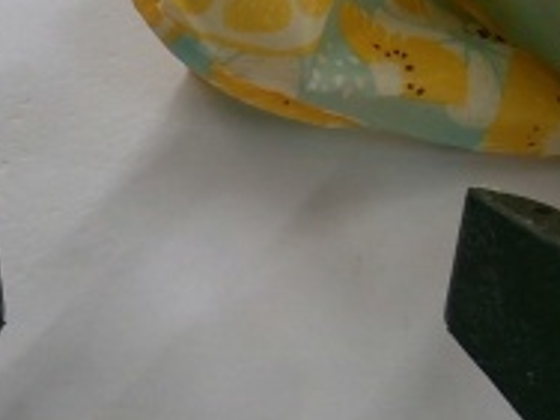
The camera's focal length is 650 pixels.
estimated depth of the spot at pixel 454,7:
0.151m.
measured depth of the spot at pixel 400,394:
0.135m.
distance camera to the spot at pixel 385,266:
0.146m.
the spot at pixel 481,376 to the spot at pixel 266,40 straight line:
0.082m.
